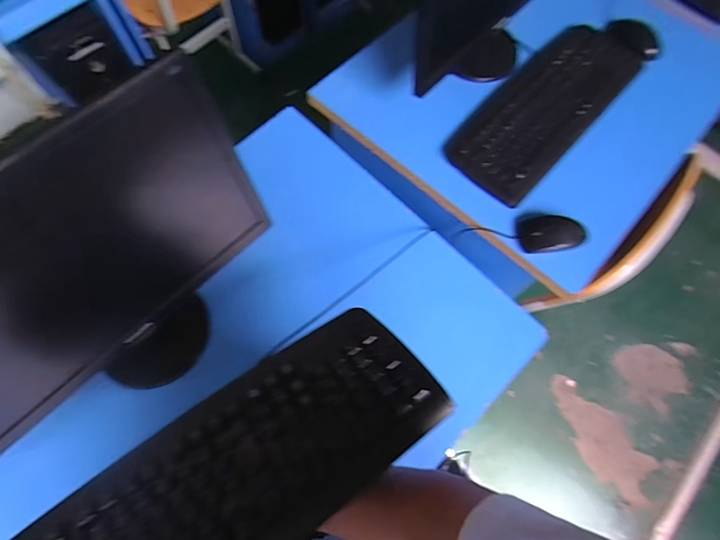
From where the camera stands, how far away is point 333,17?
6.578 ft

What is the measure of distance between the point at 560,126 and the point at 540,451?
103.1cm

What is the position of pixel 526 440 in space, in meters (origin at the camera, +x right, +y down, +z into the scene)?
(0.537, 0.552, 1.320)

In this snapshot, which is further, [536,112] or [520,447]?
[520,447]

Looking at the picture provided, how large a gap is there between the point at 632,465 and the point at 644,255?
3.317 feet

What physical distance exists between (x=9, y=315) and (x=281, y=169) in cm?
49.3

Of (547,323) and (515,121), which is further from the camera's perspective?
(547,323)

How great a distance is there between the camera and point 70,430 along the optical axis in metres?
0.565

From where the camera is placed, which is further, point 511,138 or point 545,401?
point 545,401

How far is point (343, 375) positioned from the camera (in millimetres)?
384

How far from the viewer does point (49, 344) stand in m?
0.680

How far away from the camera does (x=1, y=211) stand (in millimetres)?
643

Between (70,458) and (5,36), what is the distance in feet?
3.513

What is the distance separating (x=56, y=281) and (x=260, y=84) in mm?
1537

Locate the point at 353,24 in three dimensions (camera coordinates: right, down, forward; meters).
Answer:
(-0.032, -1.239, 2.056)

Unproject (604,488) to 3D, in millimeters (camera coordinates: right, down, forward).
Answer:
(774, 692, 1295)

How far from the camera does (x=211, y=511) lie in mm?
324

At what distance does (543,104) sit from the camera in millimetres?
784

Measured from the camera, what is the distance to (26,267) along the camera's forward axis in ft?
2.191

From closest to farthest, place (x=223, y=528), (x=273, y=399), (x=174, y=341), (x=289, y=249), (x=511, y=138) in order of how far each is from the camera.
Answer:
(x=223, y=528)
(x=273, y=399)
(x=174, y=341)
(x=289, y=249)
(x=511, y=138)

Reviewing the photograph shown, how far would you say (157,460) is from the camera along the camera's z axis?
36.6 cm

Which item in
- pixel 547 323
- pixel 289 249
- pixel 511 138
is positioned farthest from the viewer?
pixel 547 323

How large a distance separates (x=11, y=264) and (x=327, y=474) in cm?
64.2
